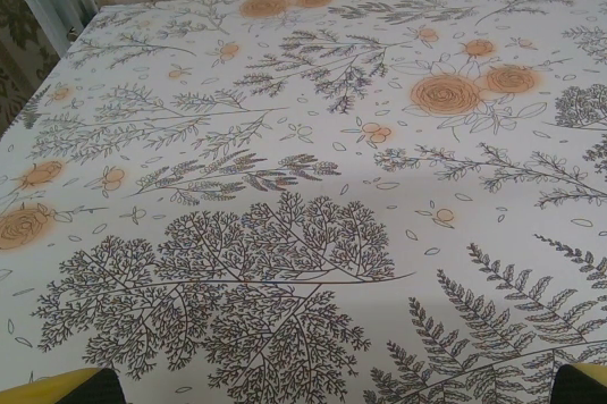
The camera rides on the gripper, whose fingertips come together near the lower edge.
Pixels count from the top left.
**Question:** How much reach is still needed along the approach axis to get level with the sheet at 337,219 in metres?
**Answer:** 0.119m.

